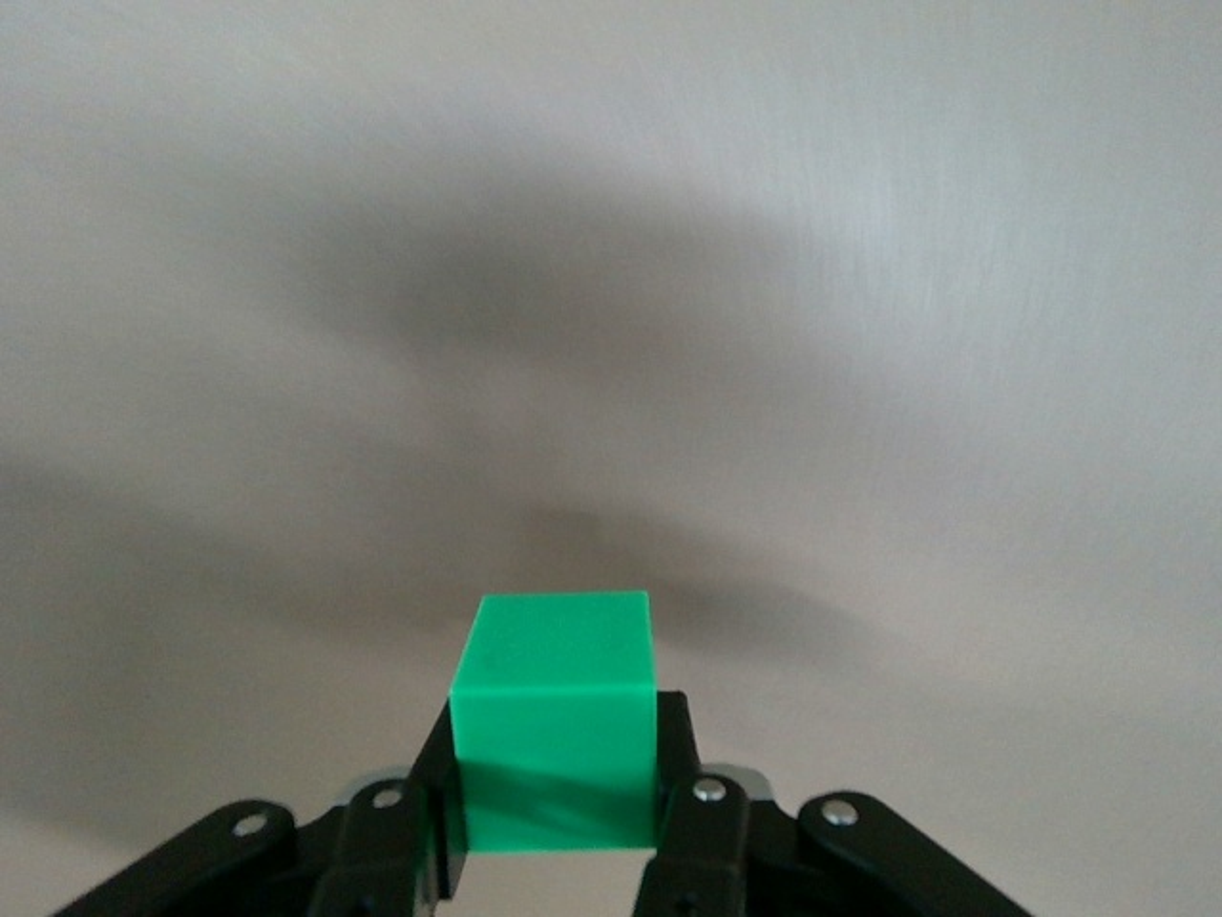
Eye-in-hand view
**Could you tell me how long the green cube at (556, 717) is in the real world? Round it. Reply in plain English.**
Tip to tip, the green cube at (556, 717) measures about 5 centimetres.

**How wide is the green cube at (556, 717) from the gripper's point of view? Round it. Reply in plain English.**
For the green cube at (556, 717), the width is 3 centimetres.

